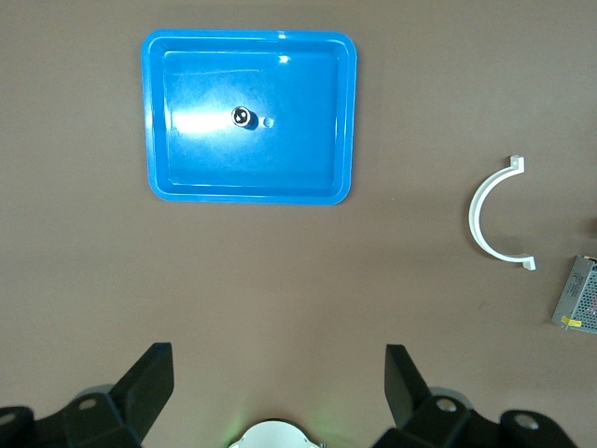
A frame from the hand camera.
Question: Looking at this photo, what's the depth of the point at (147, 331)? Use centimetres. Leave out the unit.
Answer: 67.7

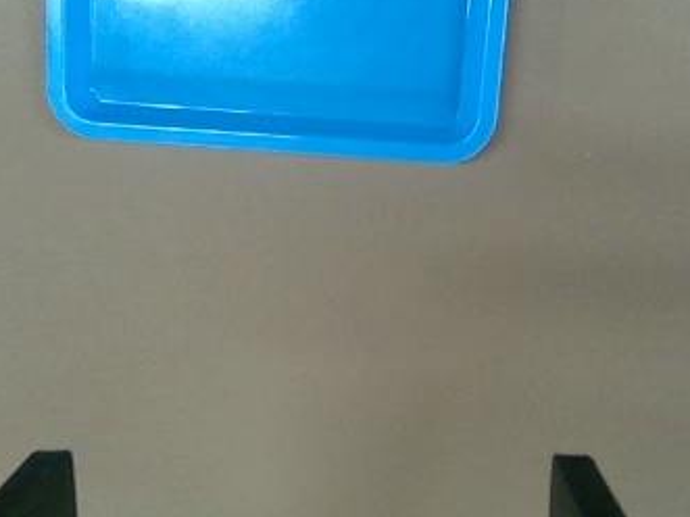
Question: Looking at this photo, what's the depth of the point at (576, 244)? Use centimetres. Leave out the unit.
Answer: 63.1

